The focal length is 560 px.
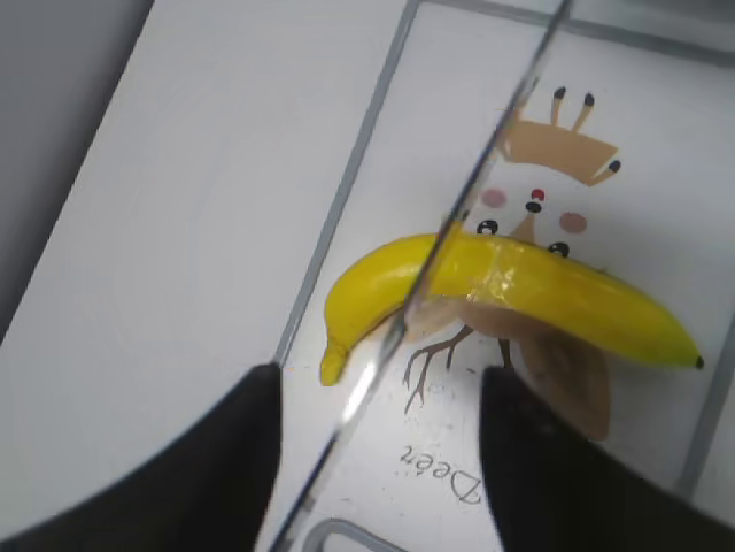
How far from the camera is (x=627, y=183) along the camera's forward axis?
30.1 centimetres

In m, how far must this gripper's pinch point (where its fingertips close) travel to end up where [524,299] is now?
0.17

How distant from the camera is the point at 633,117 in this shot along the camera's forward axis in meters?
0.30

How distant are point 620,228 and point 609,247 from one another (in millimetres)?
12

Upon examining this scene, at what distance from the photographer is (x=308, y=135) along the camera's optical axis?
0.35m

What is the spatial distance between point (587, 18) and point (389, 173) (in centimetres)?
13.8

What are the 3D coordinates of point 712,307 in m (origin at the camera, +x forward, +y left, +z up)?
(0.284, -0.171, -0.024)

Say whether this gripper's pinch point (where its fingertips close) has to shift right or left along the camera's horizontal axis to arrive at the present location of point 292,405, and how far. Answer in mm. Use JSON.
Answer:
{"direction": "left", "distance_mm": 47}

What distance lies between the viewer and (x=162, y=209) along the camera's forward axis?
0.37 metres

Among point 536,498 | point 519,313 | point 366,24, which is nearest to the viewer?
point 536,498

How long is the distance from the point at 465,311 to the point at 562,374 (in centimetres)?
5.8

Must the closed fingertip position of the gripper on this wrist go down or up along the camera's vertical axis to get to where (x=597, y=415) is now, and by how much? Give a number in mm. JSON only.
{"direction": "down", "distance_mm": 47}

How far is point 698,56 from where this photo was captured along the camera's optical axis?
0.30 metres

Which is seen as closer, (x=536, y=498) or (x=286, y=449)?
(x=536, y=498)

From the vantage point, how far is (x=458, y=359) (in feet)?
1.00

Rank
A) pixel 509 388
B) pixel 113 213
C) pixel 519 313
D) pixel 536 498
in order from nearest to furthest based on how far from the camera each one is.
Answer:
pixel 536 498
pixel 509 388
pixel 519 313
pixel 113 213

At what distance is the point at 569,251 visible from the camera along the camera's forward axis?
303mm

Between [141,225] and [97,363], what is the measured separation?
0.304 feet

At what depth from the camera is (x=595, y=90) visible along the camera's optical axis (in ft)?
1.02

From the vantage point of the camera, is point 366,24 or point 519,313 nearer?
point 519,313

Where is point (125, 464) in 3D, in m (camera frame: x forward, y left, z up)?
(0.351, 0.151, -0.126)

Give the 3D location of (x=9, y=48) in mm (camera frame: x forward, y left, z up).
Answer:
(340, 216, 126)

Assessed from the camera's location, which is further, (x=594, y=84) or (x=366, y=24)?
(x=366, y=24)

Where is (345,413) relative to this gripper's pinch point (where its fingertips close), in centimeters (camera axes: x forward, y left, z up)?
(19.7, 1.6, -5.4)

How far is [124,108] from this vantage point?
38.4cm

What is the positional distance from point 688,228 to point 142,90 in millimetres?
343

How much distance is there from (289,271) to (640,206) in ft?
0.65
